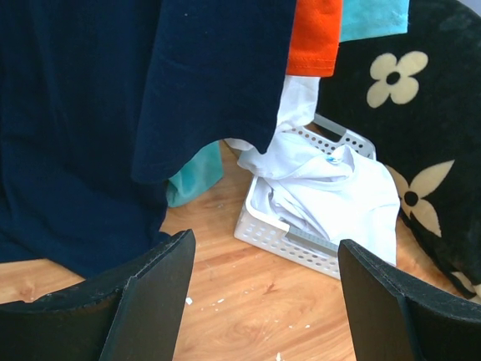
Judging by the image, which way, down or up, should the basket located at (260, 230) go to reach the teal cloth located at (201, 171)?
Answer:
Up.
Based on the image, should the gripper go left or right to approach the basket located at (260, 230)?
Answer:
Left.
Is the teal cloth located at (201, 171) to the right of the gripper? Write 1 for yes and 0 for no.
Answer:
0
